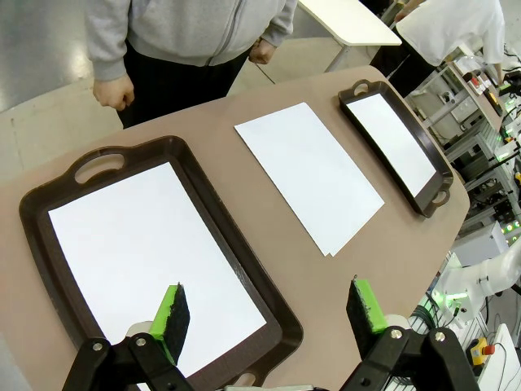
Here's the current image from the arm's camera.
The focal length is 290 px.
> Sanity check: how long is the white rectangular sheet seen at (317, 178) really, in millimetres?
300 mm.
